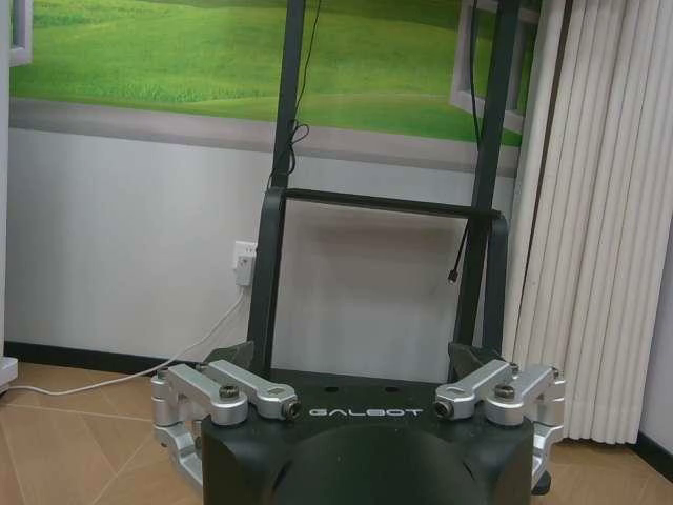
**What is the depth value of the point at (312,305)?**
37.4 inches

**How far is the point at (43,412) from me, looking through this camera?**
30.5 inches

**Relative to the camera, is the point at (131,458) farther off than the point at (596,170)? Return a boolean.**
false

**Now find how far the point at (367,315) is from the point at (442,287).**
8.1 inches

